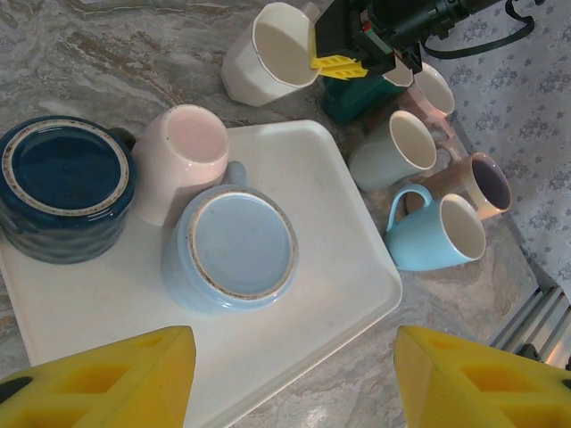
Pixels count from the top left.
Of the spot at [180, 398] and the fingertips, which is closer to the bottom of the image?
The spot at [180, 398].
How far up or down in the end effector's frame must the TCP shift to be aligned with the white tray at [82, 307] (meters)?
0.112 meters down.
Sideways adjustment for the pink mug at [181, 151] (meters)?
0.082 meters to the left.
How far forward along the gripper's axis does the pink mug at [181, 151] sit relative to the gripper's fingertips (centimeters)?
Around 17.8 centimeters.
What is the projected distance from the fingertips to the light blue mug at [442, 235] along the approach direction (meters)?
Around 0.276 meters.
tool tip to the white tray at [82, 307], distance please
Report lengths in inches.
Around 9.7 inches.
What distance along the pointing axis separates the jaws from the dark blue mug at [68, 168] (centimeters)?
Around 14.6 centimeters.
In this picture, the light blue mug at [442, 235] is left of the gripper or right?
Right.
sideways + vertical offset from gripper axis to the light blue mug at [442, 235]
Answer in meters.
0.167 meters to the right, then 0.119 meters down.
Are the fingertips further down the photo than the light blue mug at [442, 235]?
Yes.
